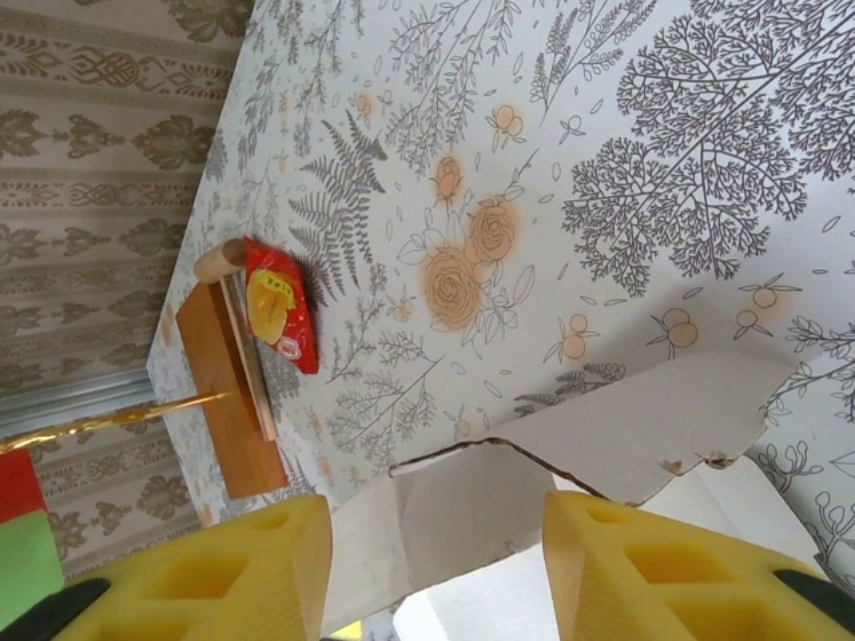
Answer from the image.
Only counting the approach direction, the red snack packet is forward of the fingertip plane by 0.291 metres.
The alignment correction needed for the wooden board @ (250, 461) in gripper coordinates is 0.169 metres left and 0.256 metres down.
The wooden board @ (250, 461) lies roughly 0.443 metres from the fingertips.
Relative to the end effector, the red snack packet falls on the left.
